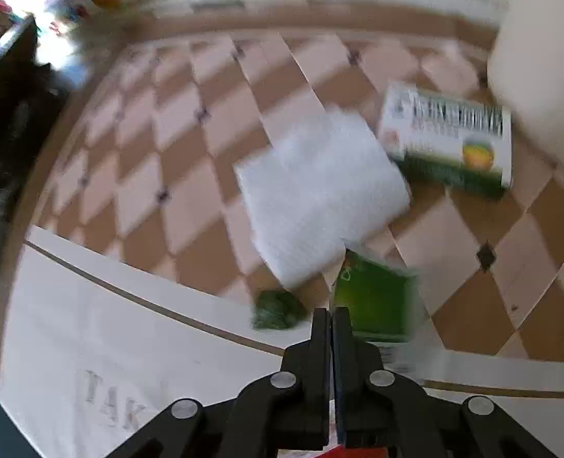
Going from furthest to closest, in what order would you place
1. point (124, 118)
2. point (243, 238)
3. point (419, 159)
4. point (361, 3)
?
1. point (124, 118)
2. point (361, 3)
3. point (243, 238)
4. point (419, 159)

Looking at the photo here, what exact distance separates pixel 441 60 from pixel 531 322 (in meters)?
0.241

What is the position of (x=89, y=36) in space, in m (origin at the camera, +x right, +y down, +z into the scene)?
(-0.365, -0.342, 0.414)

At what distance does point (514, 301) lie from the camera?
0.160 meters

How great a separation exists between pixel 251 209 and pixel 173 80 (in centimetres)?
20.7

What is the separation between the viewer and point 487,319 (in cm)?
16.2

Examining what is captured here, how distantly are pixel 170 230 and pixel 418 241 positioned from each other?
7.30 inches

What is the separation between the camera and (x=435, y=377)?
0.160 meters

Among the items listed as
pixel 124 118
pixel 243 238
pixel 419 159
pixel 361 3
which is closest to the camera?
pixel 419 159

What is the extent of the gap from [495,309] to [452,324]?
0.032 m

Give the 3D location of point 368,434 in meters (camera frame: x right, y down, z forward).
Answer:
(0.019, 0.050, 0.062)

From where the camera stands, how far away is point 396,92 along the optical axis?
212 mm

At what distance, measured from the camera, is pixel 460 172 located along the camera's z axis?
0.181 m

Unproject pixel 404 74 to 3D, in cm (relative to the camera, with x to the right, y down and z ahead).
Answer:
(10.5, -13.9, 24.2)

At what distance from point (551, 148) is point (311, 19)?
271 mm

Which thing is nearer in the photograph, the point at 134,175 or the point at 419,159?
the point at 419,159

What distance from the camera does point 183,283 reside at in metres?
0.223

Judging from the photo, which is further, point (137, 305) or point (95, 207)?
point (95, 207)

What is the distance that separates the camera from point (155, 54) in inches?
13.60

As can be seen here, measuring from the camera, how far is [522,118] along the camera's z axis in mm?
168

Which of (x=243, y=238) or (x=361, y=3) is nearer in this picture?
(x=243, y=238)

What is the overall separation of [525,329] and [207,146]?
28.3 cm

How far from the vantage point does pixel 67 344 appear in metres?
0.232
